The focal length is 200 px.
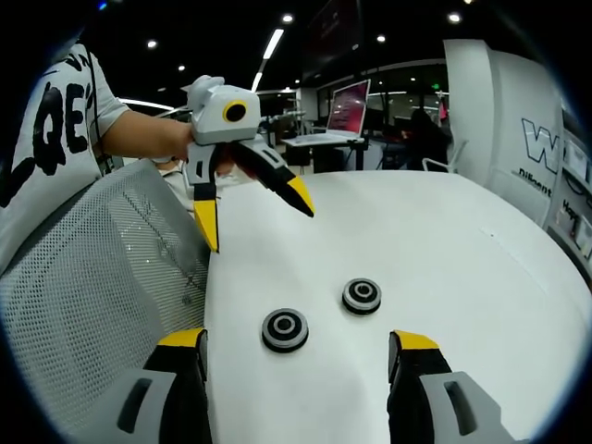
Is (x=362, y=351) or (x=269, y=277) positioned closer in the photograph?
(x=362, y=351)

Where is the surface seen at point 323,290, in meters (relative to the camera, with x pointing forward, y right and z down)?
(0.219, 0.029, 0.063)

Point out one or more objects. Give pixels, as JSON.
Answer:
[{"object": "rings", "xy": [265, 329]}]

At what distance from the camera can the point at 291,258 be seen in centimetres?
27.0

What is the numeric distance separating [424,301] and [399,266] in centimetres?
6.5

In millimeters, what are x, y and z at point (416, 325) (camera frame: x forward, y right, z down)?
(166, 128, 96)

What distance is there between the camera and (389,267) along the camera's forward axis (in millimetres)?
244

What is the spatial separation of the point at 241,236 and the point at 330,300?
0.188 m

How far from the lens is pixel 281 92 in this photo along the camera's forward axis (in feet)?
13.030

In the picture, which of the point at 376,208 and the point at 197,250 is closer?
the point at 197,250

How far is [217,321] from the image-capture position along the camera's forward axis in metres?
0.185

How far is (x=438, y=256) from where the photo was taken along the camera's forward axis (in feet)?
0.834

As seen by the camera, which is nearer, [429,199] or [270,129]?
[429,199]

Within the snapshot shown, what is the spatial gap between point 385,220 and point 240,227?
27.5 cm

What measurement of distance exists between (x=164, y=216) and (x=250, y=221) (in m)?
0.166

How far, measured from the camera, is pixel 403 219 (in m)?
0.355

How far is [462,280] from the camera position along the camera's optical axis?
0.675 feet

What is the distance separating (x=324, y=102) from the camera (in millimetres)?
4139
